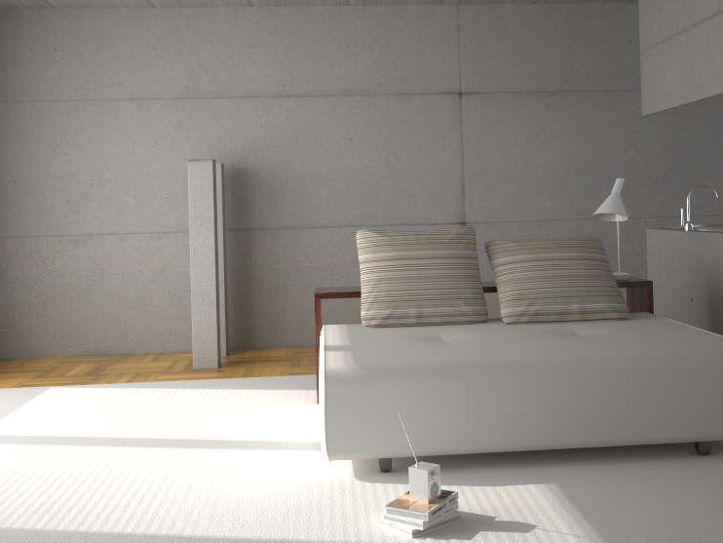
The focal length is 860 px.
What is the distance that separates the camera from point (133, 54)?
7785mm

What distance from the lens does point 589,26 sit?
7.95m

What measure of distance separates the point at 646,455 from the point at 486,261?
3.93 meters

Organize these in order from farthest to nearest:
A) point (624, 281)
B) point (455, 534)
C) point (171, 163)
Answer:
point (171, 163) → point (624, 281) → point (455, 534)

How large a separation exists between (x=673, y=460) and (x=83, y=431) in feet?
10.8

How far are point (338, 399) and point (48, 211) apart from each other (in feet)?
15.8

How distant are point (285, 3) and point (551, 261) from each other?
3.78 meters

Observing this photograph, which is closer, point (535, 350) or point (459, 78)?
point (535, 350)

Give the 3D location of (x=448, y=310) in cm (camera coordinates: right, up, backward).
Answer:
(54, -24, -532)

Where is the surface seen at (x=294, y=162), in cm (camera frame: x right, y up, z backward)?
(-62, 101, -792)

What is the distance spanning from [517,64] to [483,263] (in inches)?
74.9

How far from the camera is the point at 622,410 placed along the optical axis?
4.12 m

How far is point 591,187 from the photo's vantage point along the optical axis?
26.5ft

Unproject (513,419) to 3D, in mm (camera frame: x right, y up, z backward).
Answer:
(712, -691, -4097)

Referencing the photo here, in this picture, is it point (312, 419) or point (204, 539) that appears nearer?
point (204, 539)

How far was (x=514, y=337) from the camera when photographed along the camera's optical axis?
4.75 metres

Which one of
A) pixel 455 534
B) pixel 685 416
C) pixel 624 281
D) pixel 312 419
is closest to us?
pixel 455 534

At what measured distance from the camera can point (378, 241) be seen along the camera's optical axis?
5.55 metres

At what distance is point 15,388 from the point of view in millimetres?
6554

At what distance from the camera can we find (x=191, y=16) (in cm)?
778

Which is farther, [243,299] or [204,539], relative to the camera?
[243,299]

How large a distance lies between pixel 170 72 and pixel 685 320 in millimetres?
4920

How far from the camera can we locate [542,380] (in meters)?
4.09
